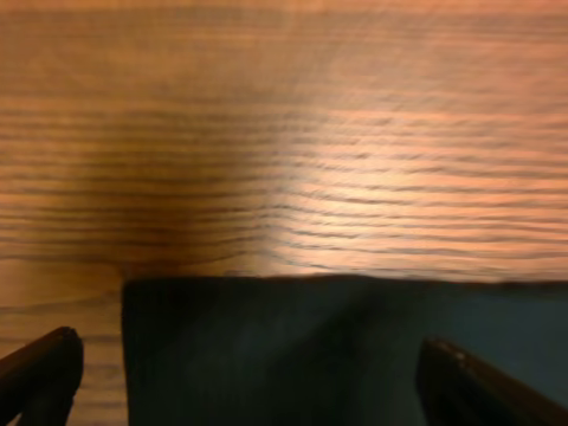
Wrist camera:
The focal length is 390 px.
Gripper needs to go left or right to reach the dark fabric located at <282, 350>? right
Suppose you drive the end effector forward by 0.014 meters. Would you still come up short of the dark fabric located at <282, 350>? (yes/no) yes
